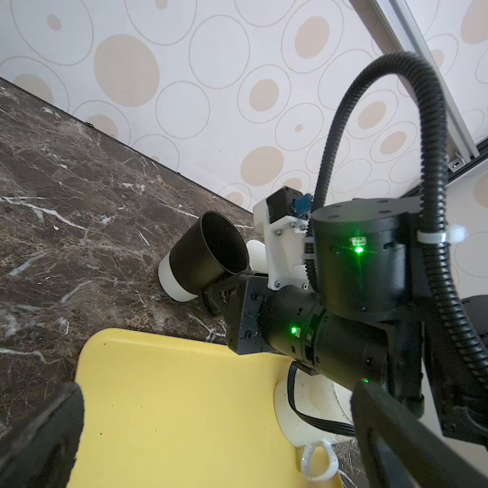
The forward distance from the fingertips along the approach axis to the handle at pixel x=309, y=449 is 15.1 centimetres.
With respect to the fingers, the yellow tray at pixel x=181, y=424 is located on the left.
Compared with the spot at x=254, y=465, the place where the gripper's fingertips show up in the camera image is higher.
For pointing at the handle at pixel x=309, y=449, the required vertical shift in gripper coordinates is down.
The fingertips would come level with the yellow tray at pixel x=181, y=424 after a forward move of 12.6 centimetres.
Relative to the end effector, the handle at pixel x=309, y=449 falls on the right.
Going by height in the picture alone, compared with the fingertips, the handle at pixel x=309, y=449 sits lower.
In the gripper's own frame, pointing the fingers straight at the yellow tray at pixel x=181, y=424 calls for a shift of 3.7 centimetres left and 21.3 centimetres down.
